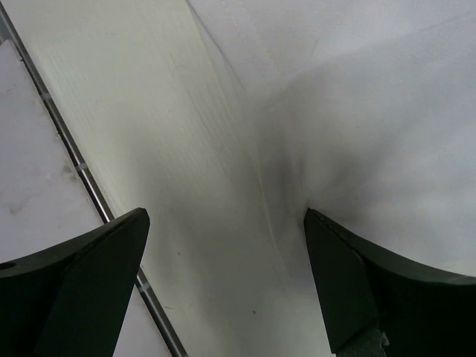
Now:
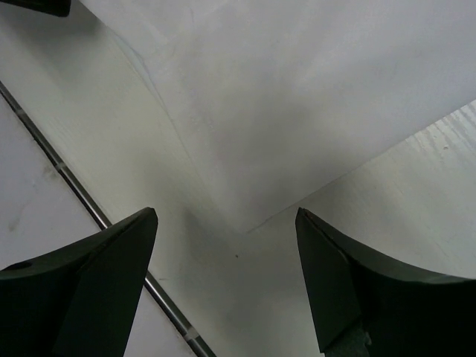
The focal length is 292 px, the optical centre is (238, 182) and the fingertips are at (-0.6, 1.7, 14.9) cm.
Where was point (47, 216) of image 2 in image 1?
[56, 212]
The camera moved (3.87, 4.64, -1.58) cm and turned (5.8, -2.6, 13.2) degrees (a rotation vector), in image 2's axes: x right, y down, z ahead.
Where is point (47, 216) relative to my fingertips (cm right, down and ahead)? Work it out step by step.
In image 1: (56, 212)
Lens distortion: small
With the camera's turn undone = (56, 212) rotated by (-5.8, 2.6, -13.2) degrees = (85, 280)
Disparity in y = 280 − 216 = 64 px
Pixels from centre = 280 − 182 = 98 px
Depth = (focal length × move down − pixels from centre × move ahead) / disparity = (292 × 4.64 − 98 × (-1.58)) / 64 = (1354.88 − (-154.84)) / 64 = 1509.72 / 64 = 23.6 cm
Right of the camera ≈ -15.6 cm
Down from the camera ≈ 2.7 cm
Offset = (right, down, depth) − fingertips = (-15.6, 2.7, 23.6) − (-0.6, 1.7, 14.9) = (-15.0, 1.0, 8.7) cm
Between the fingers? no
